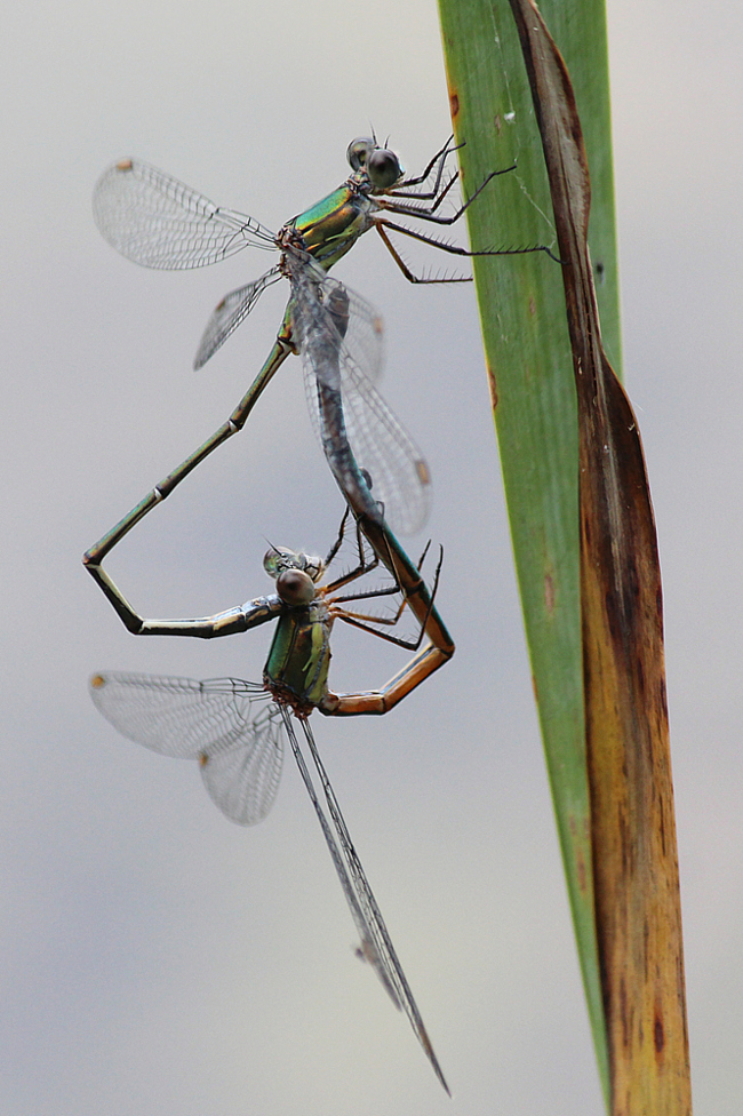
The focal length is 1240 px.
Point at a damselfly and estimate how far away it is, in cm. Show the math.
Location: (278, 709)
Endpoints: (237, 608), (447, 1089)
Apparent size = √((447 - 237)² + (1089 - 608)²) = 525 px
Physical size ≈ 3.2 cm
Distance = focal length · physical size / apparent size = 1240 · 3.2 / 525 = 7.6 cm
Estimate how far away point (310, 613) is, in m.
0.073
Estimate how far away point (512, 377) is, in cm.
5.9
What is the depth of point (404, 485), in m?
0.060
